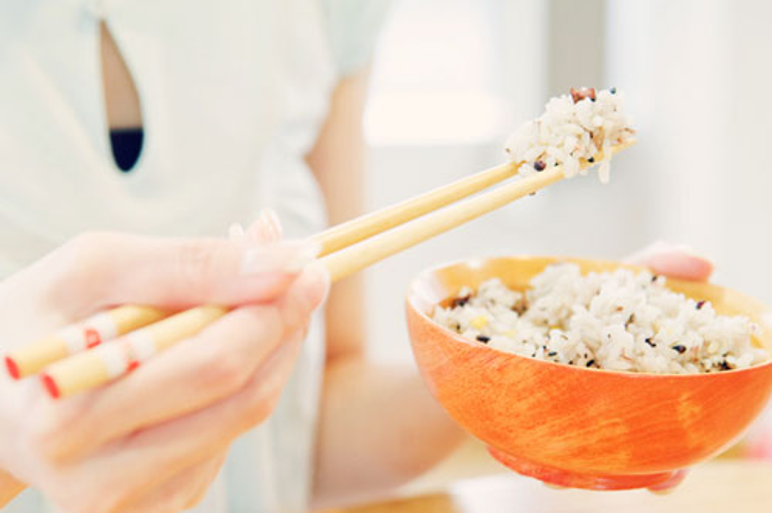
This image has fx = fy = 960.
Next: overall length of the wooden chopstick at x=334, y=261. Use a full sentence. Answer: At its longest, the wooden chopstick at x=334, y=261 measures roughly 20.5 cm.
Tell me the distance from the camera to the wooden chopstick at x=334, y=261. Use a full sentence. Answer: The range from the camera to the wooden chopstick at x=334, y=261 is 31.1 cm.
